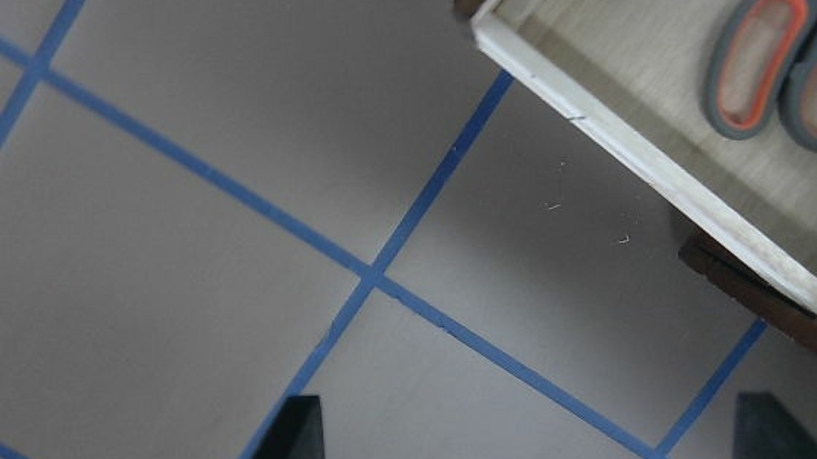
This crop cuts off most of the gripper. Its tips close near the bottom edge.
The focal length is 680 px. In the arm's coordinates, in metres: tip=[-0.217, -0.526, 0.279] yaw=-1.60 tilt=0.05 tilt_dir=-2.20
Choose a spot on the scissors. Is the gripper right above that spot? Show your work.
Scissors: at (791, 47)
Spot straight below the gripper: (475, 246)
Error right in the image ≈ 0.136 m
Error up in the image ≈ 0.111 m
Image right, in the arm's axes = (cos(yaw), sin(yaw)) = (cos(-1.60), sin(-1.60)) = (-0.029, -1.000)
Image up, in the arm's axes = (-sin(yaw), cos(yaw)) = (1.000, -0.029)
Move = error right × image right + error up × image up = 0.136 × (-0.029, -1.000) + 0.111 × (1.000, -0.029) = (0.107, -0.139) m
Target = tip + move = (-0.217, -0.526) + (0.107, -0.139) = (-0.110, -0.665) m
Distance to move = √(0.107² + (-0.139)²) = 0.175 m
Lined up (within 0.02 m)? 0.175 ≥ 0.02, so no
